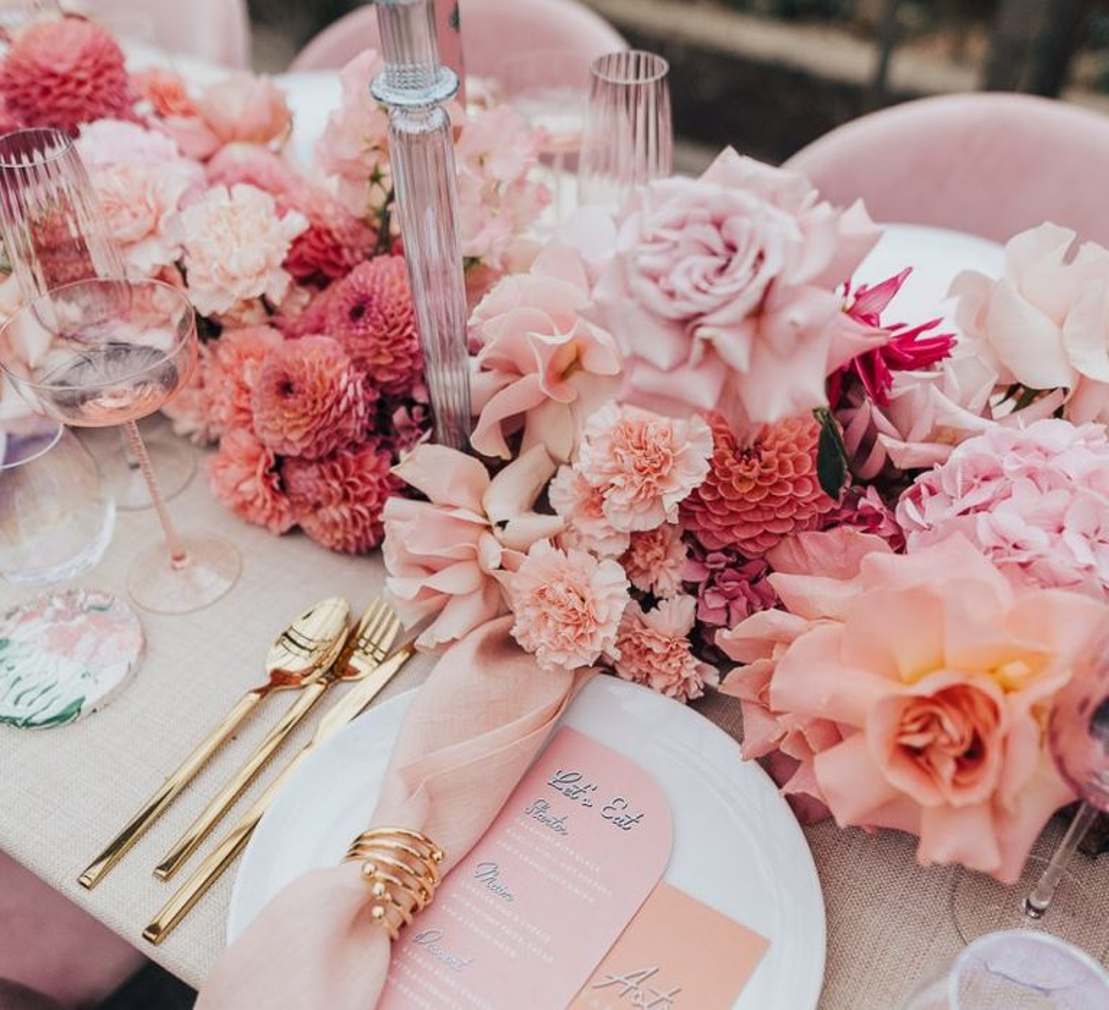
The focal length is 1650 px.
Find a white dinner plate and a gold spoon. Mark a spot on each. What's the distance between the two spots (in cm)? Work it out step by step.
White dinner plate: at (656, 738), depth ≈ 77.0 cm
Gold spoon: at (283, 674), depth ≈ 82.0 cm
Offset in the image plane ≈ 18.3 cm
Depth offset = 82.0 − 77.0 = 5.0 cm
Distance = √(offset in the image plane² + depth offset²) = √(18.3² + 5.0²) = 19.0 cm
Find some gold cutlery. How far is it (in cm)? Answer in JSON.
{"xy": [264, 801], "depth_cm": 76.1}
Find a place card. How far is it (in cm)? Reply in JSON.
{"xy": [540, 886], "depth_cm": 71.8}
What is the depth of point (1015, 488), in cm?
70.0
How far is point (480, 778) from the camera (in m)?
0.73
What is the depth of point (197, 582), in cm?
88.4
